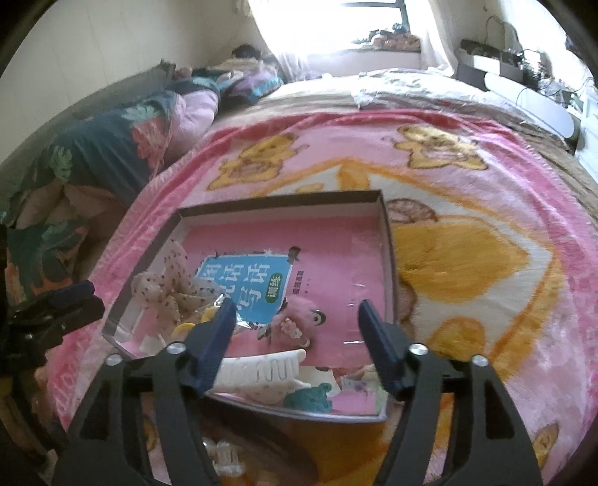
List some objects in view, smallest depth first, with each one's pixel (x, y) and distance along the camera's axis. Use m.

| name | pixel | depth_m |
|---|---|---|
| white plastic comb | [267, 379] | 0.133 |
| blue book | [257, 283] | 0.234 |
| pink storage box | [338, 246] | 0.248 |

